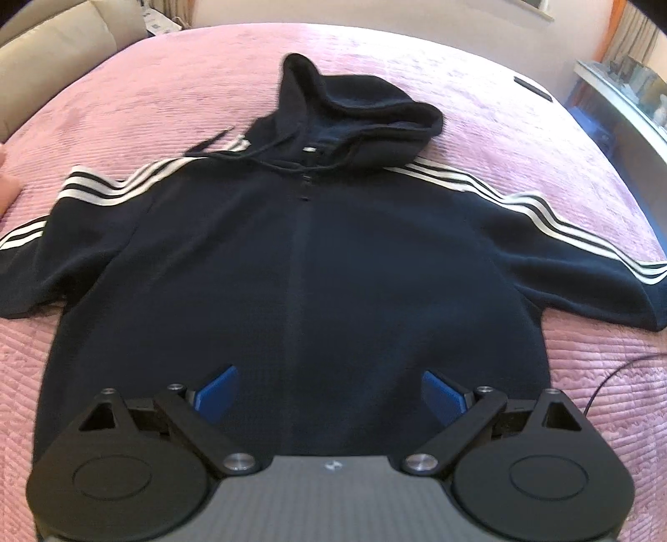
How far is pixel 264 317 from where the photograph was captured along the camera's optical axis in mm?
251

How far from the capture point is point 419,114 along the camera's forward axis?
358 mm

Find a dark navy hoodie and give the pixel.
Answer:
(300, 267)

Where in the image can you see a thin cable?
[617, 370]

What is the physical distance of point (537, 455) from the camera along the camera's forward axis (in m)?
0.053

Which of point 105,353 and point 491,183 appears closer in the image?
point 105,353

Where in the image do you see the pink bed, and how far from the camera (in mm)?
[521, 138], 491 mm

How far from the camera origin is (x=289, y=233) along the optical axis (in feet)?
0.973

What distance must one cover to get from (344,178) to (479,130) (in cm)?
34.0

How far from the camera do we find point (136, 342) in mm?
227

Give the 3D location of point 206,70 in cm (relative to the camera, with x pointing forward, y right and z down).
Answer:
(54.7, -29.6, -52.9)

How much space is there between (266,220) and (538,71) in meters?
2.081

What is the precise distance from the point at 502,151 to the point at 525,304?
1.067 ft

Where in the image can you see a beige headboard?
[63, 50]

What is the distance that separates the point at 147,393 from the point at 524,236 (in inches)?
16.63

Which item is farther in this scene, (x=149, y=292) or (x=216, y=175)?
(x=216, y=175)

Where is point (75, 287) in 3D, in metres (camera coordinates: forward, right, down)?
(0.238, -0.263, -0.007)

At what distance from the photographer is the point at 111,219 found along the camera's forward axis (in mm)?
289

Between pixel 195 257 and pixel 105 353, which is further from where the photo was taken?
pixel 195 257

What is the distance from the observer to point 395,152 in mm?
343

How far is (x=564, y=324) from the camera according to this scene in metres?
0.277
